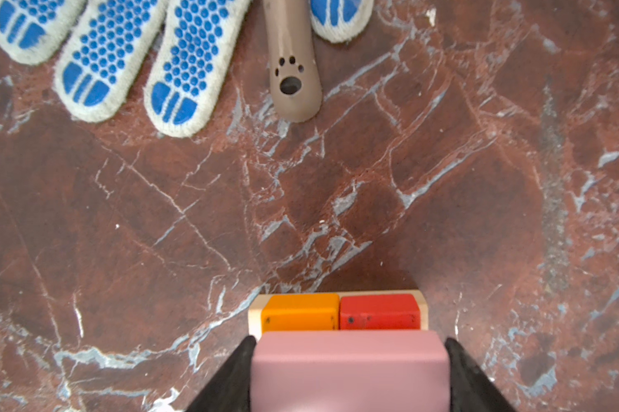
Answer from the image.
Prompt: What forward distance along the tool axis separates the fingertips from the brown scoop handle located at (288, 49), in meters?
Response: 0.062 meters

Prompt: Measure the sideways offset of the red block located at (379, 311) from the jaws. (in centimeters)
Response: 1.3 centimeters right

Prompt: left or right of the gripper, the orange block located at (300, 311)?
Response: left

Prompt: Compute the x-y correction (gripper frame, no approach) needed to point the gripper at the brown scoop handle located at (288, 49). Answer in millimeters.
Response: 22 millimeters left, 84 millimeters up

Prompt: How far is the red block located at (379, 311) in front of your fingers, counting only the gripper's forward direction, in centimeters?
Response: 1.2 centimeters

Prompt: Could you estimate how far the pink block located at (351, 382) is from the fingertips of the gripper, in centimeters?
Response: 1.0 centimeters

